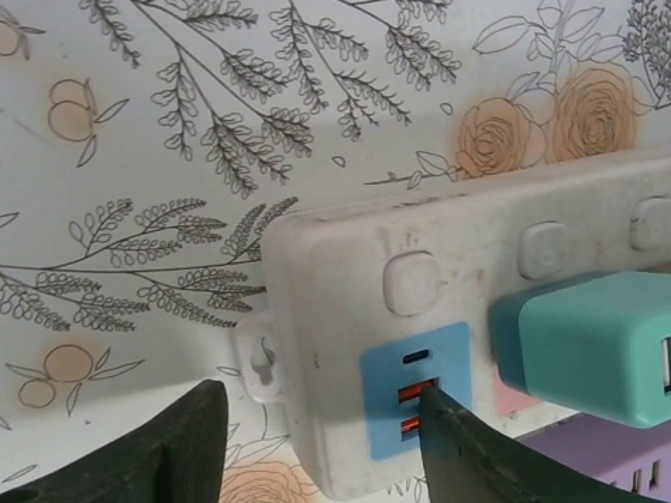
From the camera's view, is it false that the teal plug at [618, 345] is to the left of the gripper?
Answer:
yes
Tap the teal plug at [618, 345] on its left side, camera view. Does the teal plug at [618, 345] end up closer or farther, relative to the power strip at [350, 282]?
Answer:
farther
